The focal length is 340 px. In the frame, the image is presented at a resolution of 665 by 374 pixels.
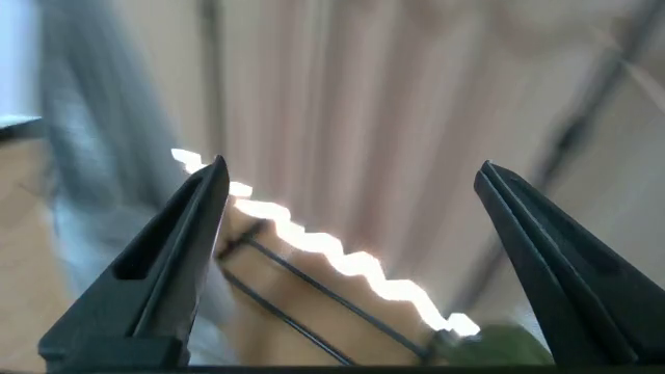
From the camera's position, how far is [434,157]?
95.5cm

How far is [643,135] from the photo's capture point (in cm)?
69.6

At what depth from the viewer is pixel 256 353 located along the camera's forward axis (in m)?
1.00

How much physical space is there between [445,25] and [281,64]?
482 millimetres

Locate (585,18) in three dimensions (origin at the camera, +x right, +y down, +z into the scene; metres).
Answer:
(0.493, -0.331, 0.634)

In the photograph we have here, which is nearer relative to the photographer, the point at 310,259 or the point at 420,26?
the point at 420,26

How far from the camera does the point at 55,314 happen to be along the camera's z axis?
969mm

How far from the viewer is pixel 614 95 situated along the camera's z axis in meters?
0.68

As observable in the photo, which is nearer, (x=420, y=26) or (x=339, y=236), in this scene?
(x=420, y=26)

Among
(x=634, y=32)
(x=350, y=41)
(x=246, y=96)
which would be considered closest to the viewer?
(x=634, y=32)

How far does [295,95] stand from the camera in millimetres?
1052

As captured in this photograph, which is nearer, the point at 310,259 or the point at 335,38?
the point at 335,38

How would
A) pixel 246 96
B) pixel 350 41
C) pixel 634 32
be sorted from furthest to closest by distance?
pixel 246 96 → pixel 350 41 → pixel 634 32

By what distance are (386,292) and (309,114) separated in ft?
2.23

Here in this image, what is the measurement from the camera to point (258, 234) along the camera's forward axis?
134.2 centimetres

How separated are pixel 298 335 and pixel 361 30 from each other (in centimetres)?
90.9

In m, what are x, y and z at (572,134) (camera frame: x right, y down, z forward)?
(0.545, -0.124, 0.745)

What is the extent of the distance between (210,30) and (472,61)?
799 mm

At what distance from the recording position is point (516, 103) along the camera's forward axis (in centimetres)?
76.9

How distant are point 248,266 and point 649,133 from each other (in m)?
1.18

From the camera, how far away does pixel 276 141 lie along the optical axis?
119.6 centimetres

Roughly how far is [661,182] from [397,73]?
0.64m

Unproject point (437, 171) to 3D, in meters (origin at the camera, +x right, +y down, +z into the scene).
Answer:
(0.314, -0.050, 0.973)
